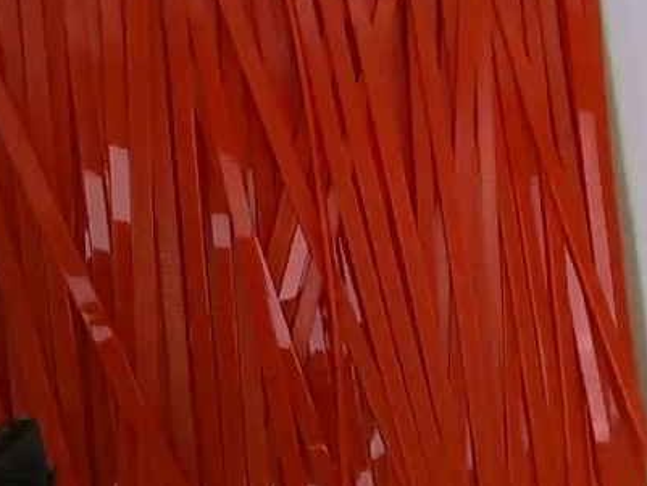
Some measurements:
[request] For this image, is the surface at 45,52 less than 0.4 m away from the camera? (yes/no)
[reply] yes
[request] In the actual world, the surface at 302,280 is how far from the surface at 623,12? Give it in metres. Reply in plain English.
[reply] The distance separating the surface at 302,280 and the surface at 623,12 is roughly 0.159 m.
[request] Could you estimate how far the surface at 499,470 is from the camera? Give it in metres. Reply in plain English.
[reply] Measured from the camera, the surface at 499,470 is 0.199 m away.
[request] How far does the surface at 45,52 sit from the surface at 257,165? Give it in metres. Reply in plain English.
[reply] distance from the surface at 257,165 to the surface at 45,52 is roughly 0.069 m
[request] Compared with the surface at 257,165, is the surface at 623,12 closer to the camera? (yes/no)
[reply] no
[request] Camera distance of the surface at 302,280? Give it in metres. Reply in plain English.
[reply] Looking through the camera, the surface at 302,280 is about 0.194 m away.
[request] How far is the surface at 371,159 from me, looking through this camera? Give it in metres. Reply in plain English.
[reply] The surface at 371,159 sits 0.199 m from the camera.
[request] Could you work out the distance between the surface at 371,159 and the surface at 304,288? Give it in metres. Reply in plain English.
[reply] distance from the surface at 371,159 to the surface at 304,288 is roughly 0.046 m
